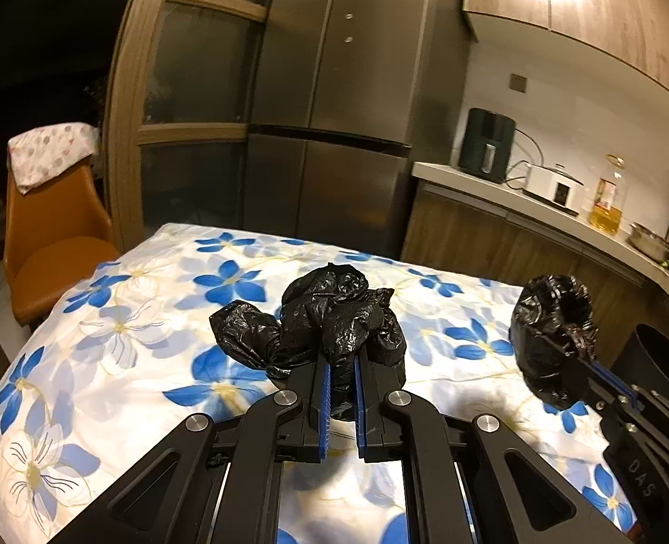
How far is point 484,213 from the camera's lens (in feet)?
2.654

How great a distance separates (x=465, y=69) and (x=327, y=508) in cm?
158.0

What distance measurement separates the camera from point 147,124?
0.777m

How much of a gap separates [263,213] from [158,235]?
731mm

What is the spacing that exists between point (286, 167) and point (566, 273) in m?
1.061

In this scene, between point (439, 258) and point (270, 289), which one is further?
point (439, 258)

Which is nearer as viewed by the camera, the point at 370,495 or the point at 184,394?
the point at 370,495

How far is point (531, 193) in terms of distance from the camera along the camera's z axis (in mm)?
916

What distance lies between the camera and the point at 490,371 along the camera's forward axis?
262 mm

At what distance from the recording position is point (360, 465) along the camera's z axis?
167 mm

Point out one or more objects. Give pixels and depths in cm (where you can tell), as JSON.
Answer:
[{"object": "counter", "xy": [533, 205], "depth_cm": 69.5}, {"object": "black bin", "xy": [664, 374]}, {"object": "flower-print table", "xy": [110, 350], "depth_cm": 19.5}, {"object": "knotted black bag", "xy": [331, 316], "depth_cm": 11.4}, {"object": "steel fridge", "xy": [326, 152], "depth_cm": 91.2}, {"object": "orange chair", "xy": [45, 266]}]

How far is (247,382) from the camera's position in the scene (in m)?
0.213

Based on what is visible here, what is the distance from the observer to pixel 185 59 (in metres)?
0.765

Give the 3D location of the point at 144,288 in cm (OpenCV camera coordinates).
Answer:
(-22.9, 1.9, 29.0)

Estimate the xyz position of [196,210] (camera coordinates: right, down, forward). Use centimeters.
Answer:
(-61.4, -27.1, 114.6)

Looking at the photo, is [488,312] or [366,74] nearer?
[488,312]

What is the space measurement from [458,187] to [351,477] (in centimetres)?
86.4

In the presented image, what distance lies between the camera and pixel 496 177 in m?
0.989
